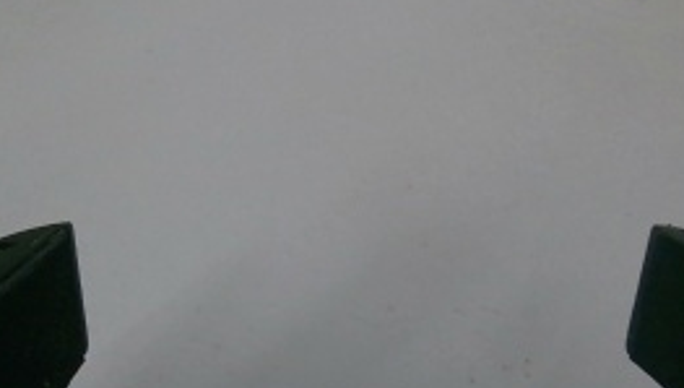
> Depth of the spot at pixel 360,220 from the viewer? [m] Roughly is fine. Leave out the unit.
0.18
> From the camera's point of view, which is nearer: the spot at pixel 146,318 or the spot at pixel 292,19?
spot at pixel 146,318
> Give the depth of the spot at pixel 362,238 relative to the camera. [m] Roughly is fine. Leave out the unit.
0.18
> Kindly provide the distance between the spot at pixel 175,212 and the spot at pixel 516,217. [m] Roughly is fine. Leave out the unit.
0.11
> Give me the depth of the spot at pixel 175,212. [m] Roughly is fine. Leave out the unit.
0.19
